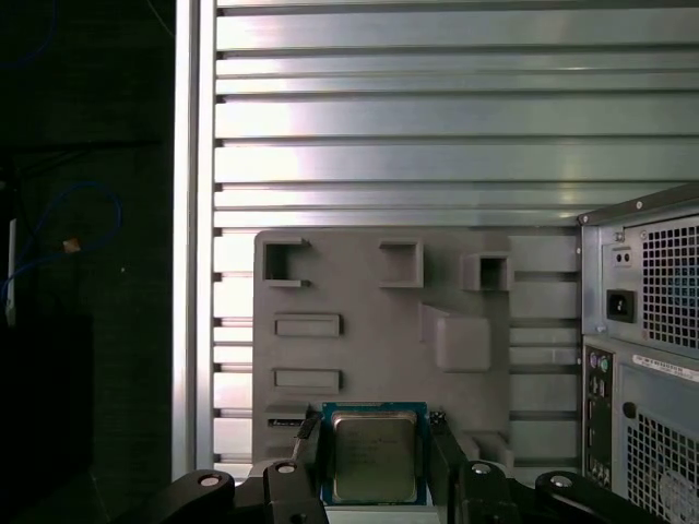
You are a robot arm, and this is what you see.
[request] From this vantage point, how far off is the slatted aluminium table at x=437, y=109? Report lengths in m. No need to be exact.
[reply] Roughly 0.38 m.
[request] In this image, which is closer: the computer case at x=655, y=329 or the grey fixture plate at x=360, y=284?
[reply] The computer case.
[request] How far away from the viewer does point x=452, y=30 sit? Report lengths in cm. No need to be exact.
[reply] Roughly 38 cm.
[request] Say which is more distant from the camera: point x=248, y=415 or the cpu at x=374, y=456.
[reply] Point x=248, y=415.
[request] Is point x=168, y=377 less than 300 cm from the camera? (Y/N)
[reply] Y.
